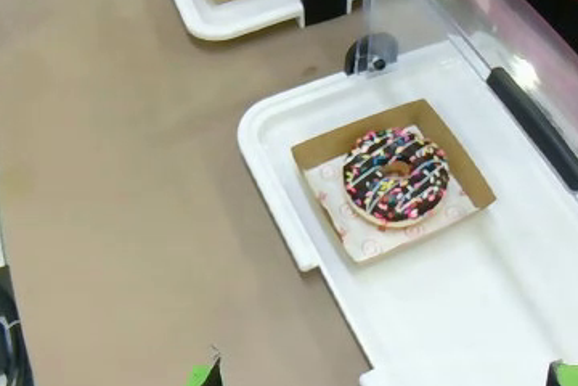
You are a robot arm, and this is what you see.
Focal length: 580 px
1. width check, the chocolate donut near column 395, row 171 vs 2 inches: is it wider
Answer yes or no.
yes
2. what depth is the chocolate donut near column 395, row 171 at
It's about 0.504 metres away.
